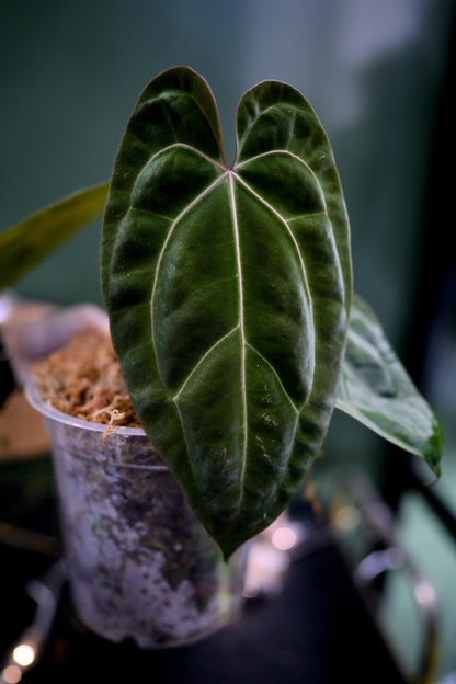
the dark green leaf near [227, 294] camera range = 0.20m
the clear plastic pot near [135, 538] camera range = 0.25m
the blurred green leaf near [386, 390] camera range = 0.27m
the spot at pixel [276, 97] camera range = 0.22m
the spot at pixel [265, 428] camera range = 0.20m
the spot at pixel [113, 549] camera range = 0.25m
